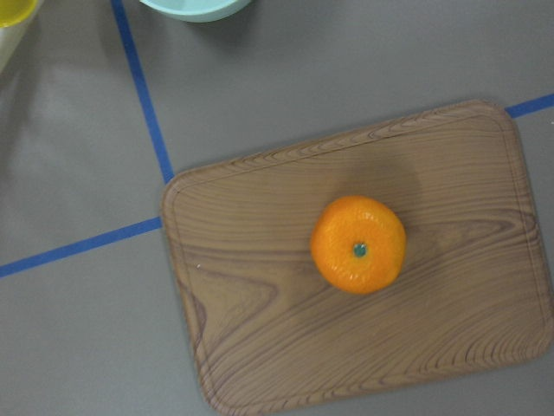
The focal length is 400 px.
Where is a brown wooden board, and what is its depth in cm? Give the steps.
Location: (281, 341)
Opposite edges: (183, 302), (536, 222)
Span in the image = sqrt((536 - 183)^2 + (302 - 222)^2) = 362 px
True span ≈ 30.1 cm
Depth = focal length * true span / span in the image = 400 * 30.1 / 362 = 33.3 cm
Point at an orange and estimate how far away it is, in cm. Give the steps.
Location: (358, 236)
Opposite edges: (343, 290), (373, 199)
Span in the image = sqrt((373 - 343)^2 + (290 - 199)^2) = 96 px
True span ≈ 7.0 cm
Depth = focal length * true span / span in the image = 400 * 7.0 / 96 = 29.2 cm
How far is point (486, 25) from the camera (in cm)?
33.3
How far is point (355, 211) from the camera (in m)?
0.29
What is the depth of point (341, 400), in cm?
34.7
